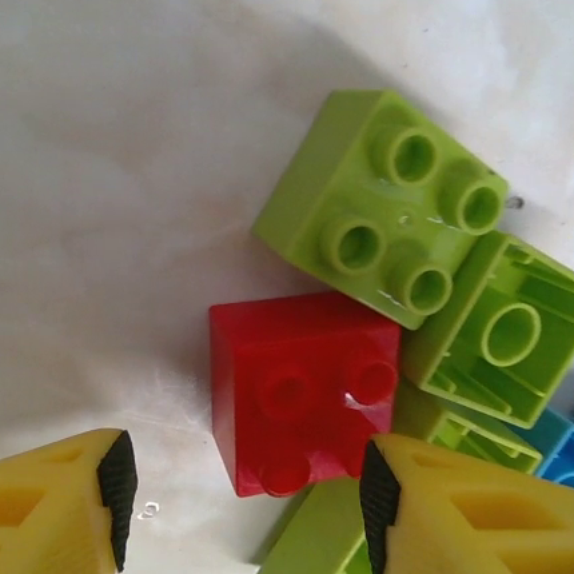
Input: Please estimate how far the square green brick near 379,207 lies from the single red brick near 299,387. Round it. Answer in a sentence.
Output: The square green brick near 379,207 and the single red brick near 299,387 sit about 3 cm from each other.
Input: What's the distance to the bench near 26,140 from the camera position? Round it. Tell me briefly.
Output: The bench near 26,140 sits 9 cm from the camera.
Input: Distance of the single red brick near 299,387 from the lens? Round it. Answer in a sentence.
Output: The estimated depth of the single red brick near 299,387 from the camera is 9 cm.
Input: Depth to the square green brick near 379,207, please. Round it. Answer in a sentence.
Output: The z-distance from the camera to the square green brick near 379,207 is 9 cm.
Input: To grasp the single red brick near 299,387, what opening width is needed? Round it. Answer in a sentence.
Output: From the image, the width of the single red brick near 299,387 is estimated at 3 cm.
